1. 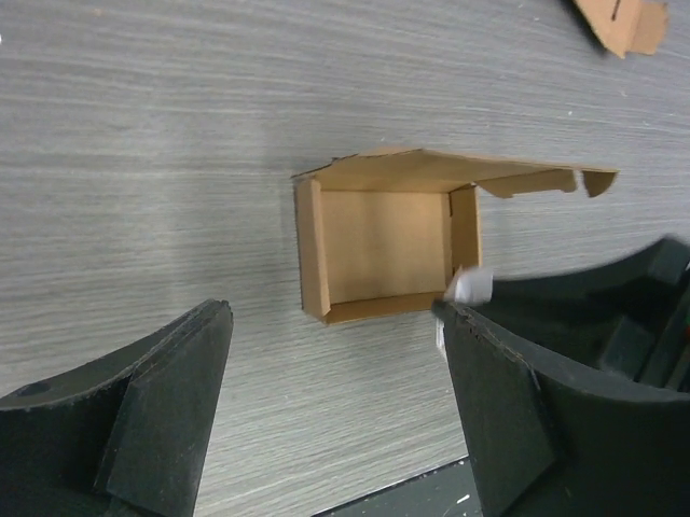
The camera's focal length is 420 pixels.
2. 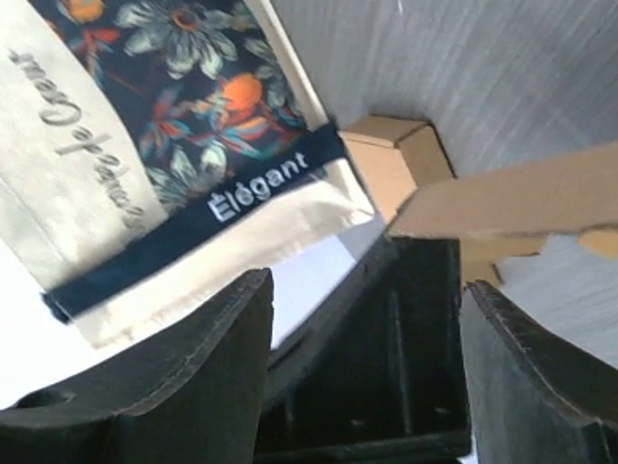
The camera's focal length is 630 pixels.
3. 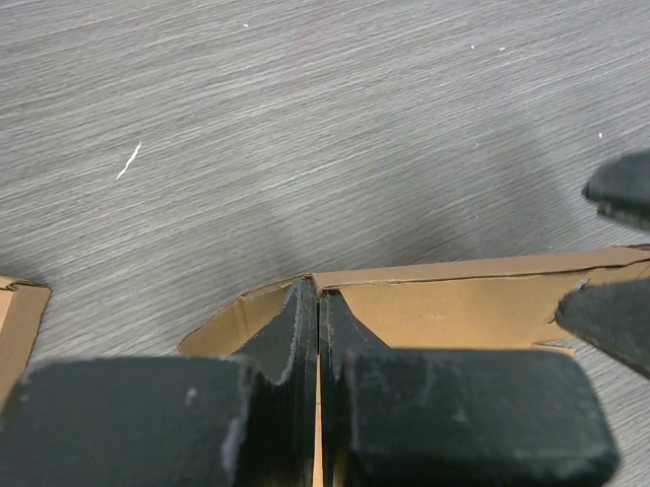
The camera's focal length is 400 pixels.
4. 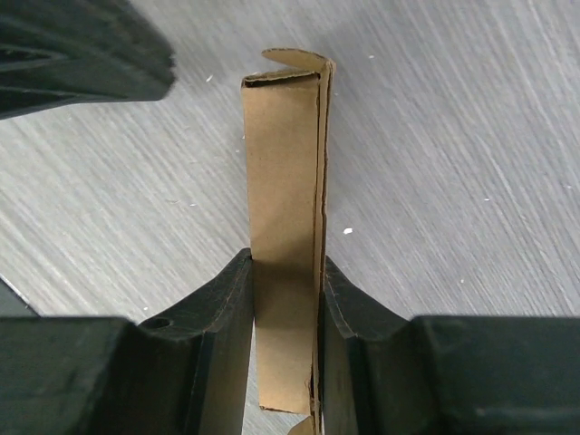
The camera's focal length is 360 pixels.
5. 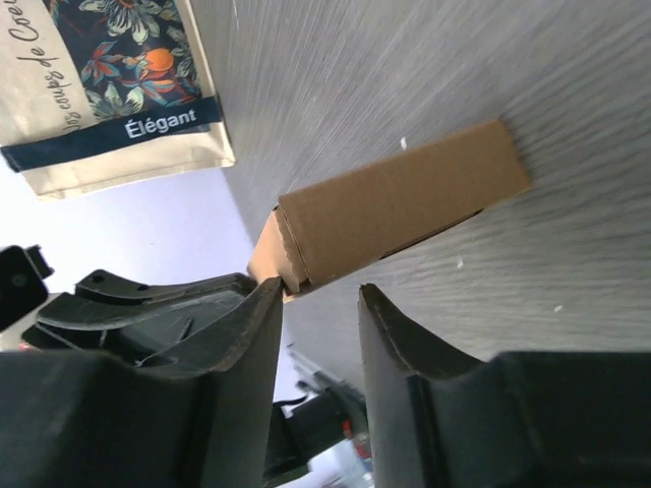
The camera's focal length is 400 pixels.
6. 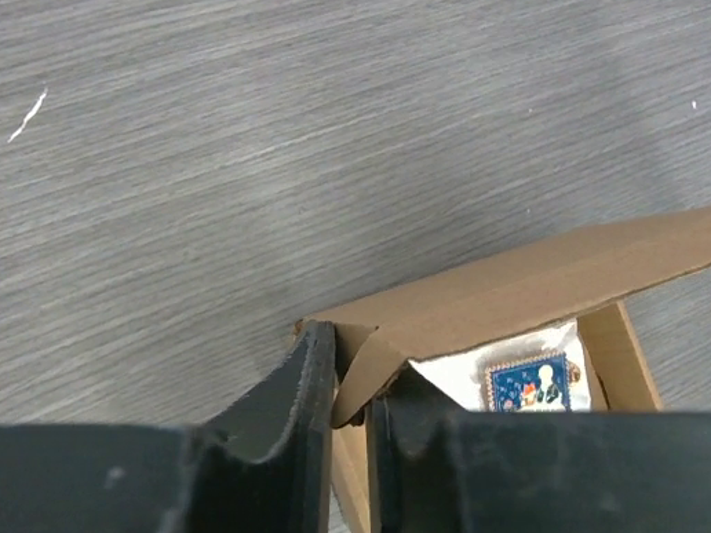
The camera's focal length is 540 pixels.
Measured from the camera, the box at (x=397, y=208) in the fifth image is 113 mm away.
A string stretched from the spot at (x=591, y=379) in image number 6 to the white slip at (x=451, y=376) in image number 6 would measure 68 mm.
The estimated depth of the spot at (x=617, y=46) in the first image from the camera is 417 mm.
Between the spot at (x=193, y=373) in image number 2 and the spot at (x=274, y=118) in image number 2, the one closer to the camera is the spot at (x=193, y=373) in image number 2.
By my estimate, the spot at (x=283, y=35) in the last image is 238 mm from the camera.
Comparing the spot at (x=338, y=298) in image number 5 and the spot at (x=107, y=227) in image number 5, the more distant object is the spot at (x=107, y=227) in image number 5.
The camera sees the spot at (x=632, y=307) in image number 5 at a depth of 115 mm.
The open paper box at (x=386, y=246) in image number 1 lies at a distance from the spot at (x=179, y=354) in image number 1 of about 217 mm.
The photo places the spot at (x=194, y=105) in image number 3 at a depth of 240 mm.
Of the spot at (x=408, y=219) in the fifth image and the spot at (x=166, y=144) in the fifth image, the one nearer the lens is the spot at (x=408, y=219) in the fifth image.
